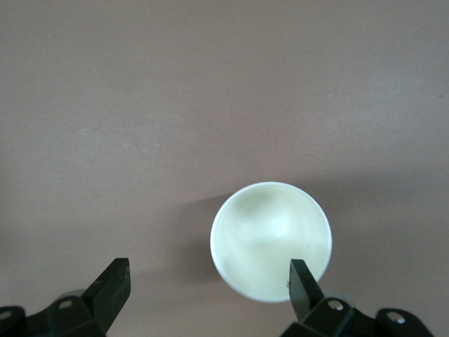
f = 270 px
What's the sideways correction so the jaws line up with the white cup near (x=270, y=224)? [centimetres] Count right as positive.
5.1
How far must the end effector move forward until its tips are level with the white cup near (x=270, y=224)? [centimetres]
9.0
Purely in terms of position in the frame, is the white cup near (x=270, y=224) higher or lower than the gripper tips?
higher
